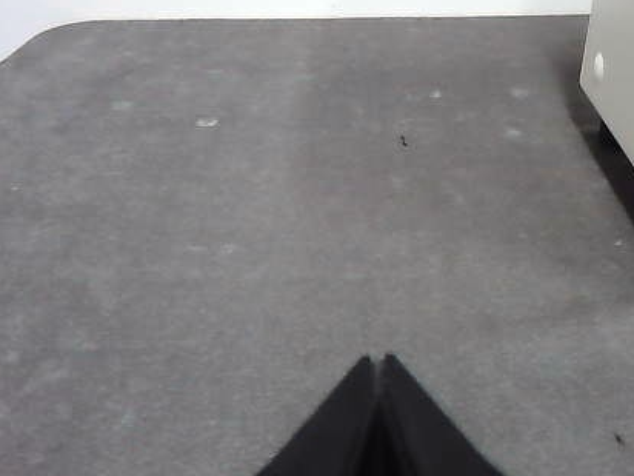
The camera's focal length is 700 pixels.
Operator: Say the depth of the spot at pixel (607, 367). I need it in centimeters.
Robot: 28.9 centimeters or so.
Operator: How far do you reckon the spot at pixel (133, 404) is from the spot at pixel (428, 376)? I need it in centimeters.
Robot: The distance is about 12.0 centimeters.
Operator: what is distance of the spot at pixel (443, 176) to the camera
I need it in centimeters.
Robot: About 43.1 centimeters.
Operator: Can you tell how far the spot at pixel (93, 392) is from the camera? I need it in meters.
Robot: About 0.300 meters.
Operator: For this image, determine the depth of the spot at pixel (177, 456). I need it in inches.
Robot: The spot at pixel (177, 456) sits about 10.6 inches away.
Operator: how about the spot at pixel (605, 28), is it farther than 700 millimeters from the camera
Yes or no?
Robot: no
